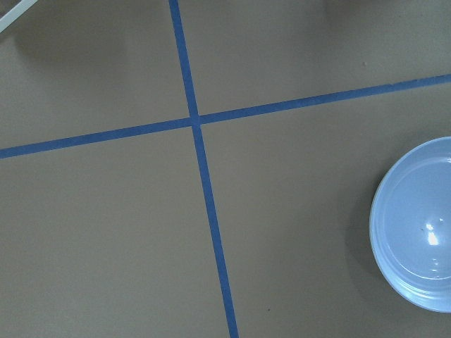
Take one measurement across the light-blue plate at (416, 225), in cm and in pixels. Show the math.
Actual size ≈ 17.2 cm
Edges: (410, 151), (410, 301)
Size in the image = 301 − 151 = 150 px
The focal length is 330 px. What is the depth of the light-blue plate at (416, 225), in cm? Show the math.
Distance = focal length × actual size / size in the image = 330 × 17.2 / 150 = 37.8 cm
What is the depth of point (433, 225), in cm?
39.1
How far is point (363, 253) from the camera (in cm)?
38.7
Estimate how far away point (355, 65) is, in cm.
37.9
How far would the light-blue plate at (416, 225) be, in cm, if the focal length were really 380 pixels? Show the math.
Distance = focal length × actual size / size in the image = 380 × 17.2 / 150 = 43.6 cm
